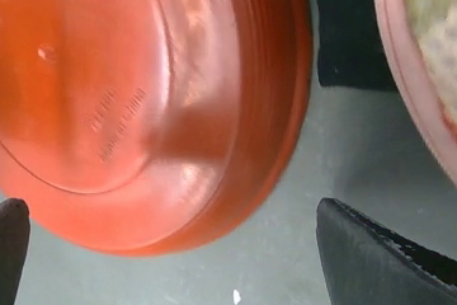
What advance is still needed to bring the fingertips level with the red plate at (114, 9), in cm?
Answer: 4.1 centimetres
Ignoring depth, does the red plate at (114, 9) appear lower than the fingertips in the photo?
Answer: no
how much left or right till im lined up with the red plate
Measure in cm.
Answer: 1.6 centimetres to the left
